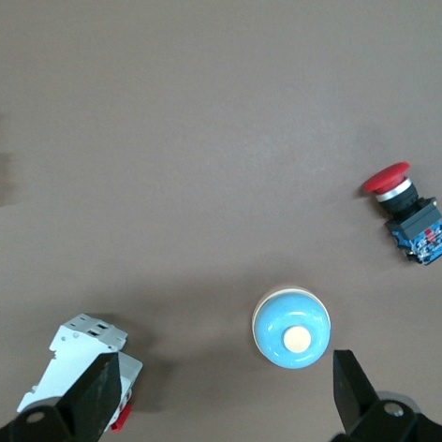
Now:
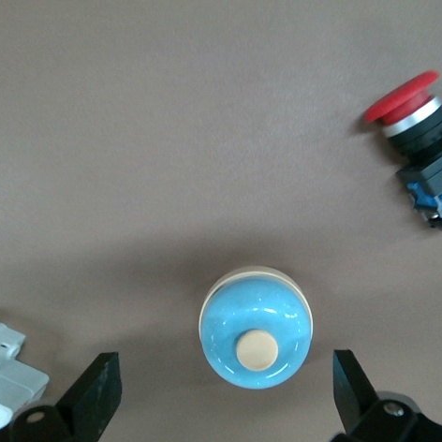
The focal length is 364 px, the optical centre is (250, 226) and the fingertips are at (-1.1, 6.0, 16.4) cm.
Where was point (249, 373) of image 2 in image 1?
[292, 355]
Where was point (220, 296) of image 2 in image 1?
[269, 305]
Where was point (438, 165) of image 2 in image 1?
[411, 220]
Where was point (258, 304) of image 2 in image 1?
[295, 310]
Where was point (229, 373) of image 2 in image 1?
[277, 357]
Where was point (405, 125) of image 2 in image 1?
[390, 196]
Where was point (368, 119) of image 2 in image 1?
[366, 190]
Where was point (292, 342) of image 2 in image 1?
[319, 334]
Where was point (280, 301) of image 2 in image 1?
[309, 308]
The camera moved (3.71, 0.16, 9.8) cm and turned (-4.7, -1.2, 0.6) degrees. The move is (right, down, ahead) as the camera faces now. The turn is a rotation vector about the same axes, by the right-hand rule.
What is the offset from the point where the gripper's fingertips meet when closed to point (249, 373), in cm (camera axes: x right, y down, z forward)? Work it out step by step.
In image 1: (292, 355)
Lens distortion: small
Without the rotation = (292, 355) rotated by (4.7, 1.2, -0.6) degrees = (300, 322)
Shift in x = 300 − 249 = 51 px
Pixels from centre = 300 − 250 = 50 px
Depth = (focal length × move right − pixels from centre × move ahead) / shift = (364 × 3.71 − 50 × 9.8) / 51 = (1350.44 − 490) / 51 = 860.44 / 51 = 16.9 cm
Right of the camera = (x − centre x) × depth / focal length = (249 − 250) × 16.9 / 364 = 0.0 cm
Down from the camera = (y − centre y) × depth / focal length = (373 − 226) × 16.9 / 364 = 6.8 cm
Offset = (right, down, depth) − fingertips = (0.0, 6.8, 16.9) − (-1.1, 6.0, 16.4) = (1.1, 0.8, 0.5) cm
Between the fingers? yes
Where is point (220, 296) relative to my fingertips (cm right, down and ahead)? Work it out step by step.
In image 1: (269, 305)
Lens distortion: small
Without the rotation = (269, 305) rotated by (4.7, 1.2, -0.6) degrees = (277, 274)
Shift in x = 277 − 220 = 57 px
Pixels from centre = 277 − 250 = 27 px
Depth = (focal length × move right − pixels from centre × move ahead) / shift = (364 × 3.71 − 27 × 9.8) / 57 = (1350.44 − 264.6) / 57 = 1085.84 / 57 = 19.0 cm
Right of the camera = (x − centre x) × depth / focal length = (220 − 250) × 19.0 / 364 = -1.6 cm
Down from the camera = (y − centre y) × depth / focal length = (296 − 226) × 19.0 / 364 = 3.7 cm
Offset = (right, down, depth) − fingertips = (-1.6, 3.7, 19.0) − (-1.1, 6.0, 16.4) = (-0.5, -2.3, 2.6) cm
Between the fingers? no
